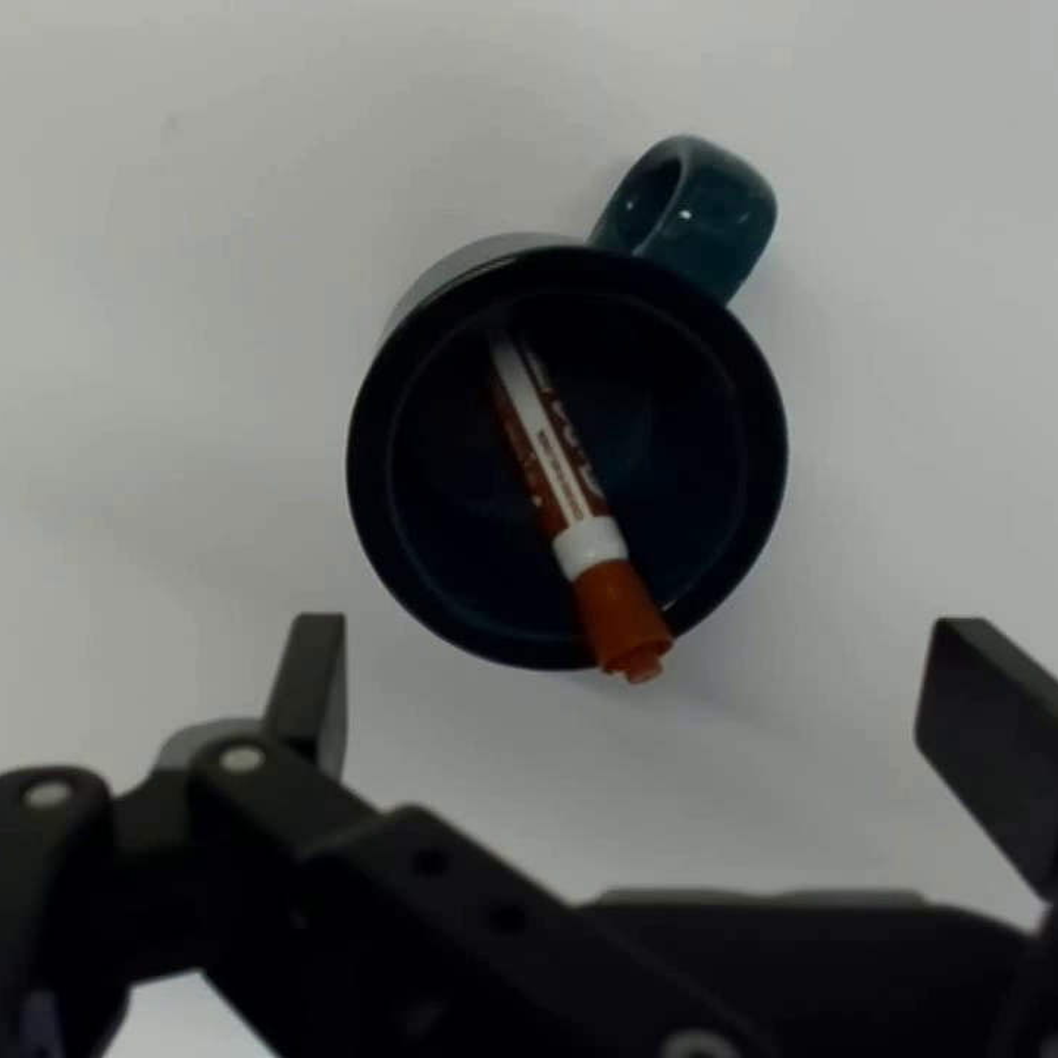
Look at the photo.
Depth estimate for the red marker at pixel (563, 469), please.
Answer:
Around 269 mm.
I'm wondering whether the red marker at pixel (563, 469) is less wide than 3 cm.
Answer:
Yes.
